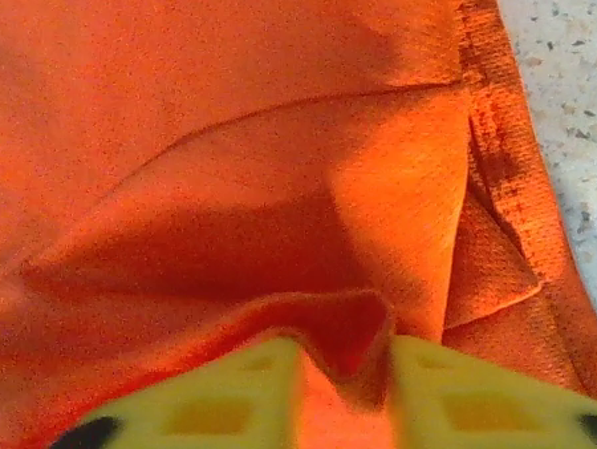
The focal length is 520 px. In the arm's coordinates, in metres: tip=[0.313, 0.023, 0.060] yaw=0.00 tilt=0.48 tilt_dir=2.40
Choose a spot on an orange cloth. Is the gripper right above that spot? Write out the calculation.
Orange cloth: pixel (204, 124)
Where the gripper would land: (347, 360)
Gap right in the picture ≈ -0.048 m
Gap up in the picture ≈ 0.041 m
Picture right, in the arm's axes = (cos(yaw), sin(yaw)) = (cos(0.00), sin(0.00)) = (1.000, 0.000)
Picture up, in the arm's axes = (-sin(yaw), cos(yaw)) = (0.000, 1.000)
Move = gap right · picture right + gap up · picture up = -0.048 · (1.000, 0.000) + 0.041 · (0.000, 1.000) = (-0.048, 0.041) m
Target = tip + move = (0.313, 0.023) + (-0.048, 0.041) = (0.265, 0.064) m
Distance to move = √((-0.048)² + 0.041²) = 0.063 m
Lined up (within 0.02 m)? 0.063 ≥ 0.02, so no
